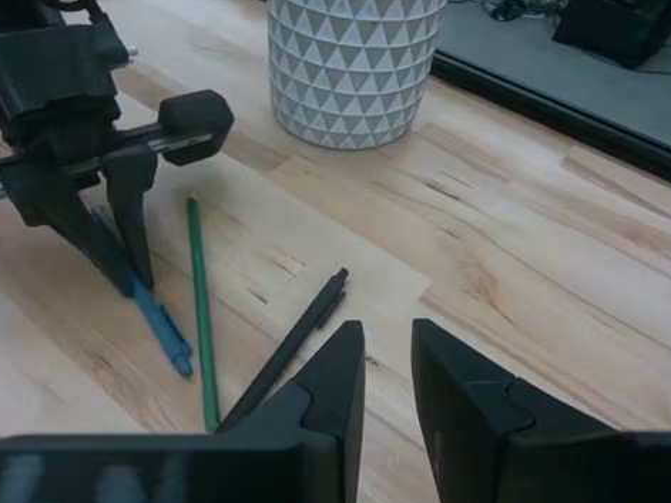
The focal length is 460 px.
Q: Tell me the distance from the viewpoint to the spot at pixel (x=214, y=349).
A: 26.2cm
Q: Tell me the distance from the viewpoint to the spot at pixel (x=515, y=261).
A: 32.0cm
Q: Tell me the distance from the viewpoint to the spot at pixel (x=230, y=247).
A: 31.0cm
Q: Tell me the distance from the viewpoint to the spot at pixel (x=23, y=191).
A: 24.0cm
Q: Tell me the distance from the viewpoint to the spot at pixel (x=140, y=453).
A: 3.5cm
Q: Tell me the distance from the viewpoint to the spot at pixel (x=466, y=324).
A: 28.4cm
